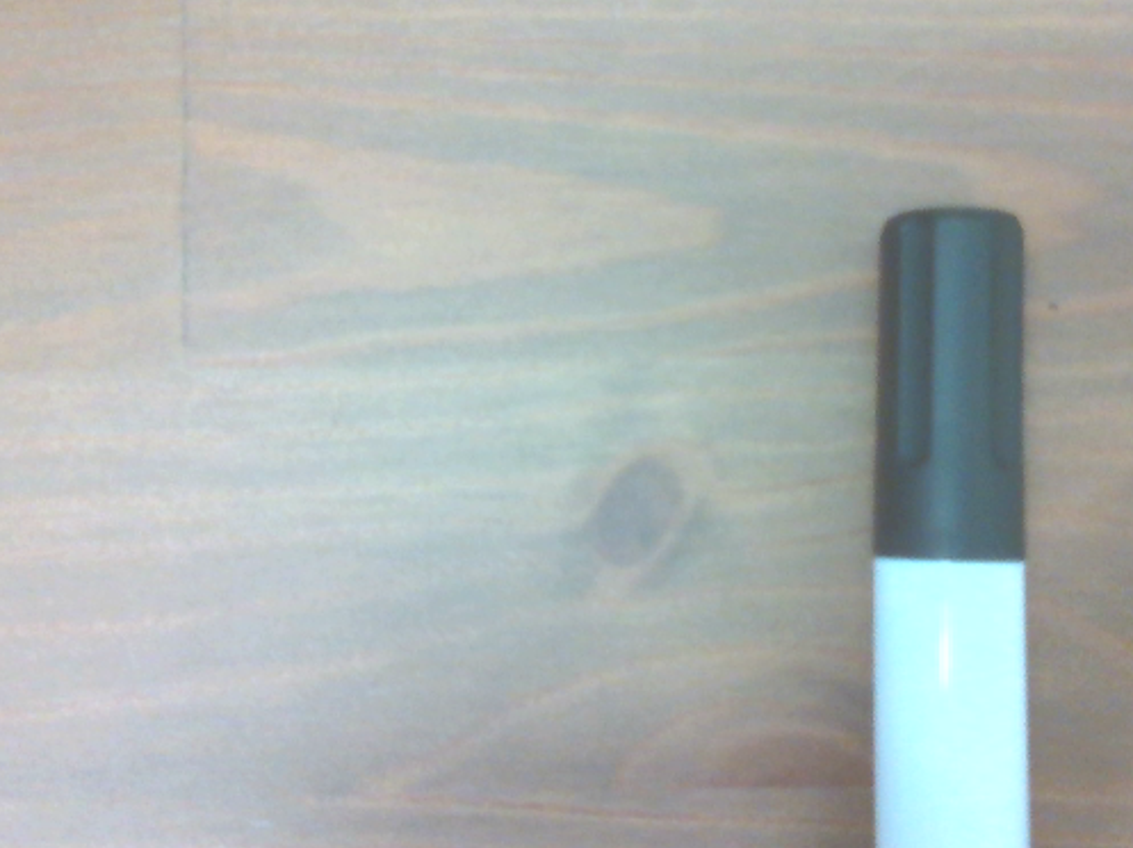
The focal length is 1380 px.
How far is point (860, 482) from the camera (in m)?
0.15
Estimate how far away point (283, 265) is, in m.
0.15
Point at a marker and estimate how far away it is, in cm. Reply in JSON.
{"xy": [951, 794], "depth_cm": 13.0}
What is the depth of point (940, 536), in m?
0.13
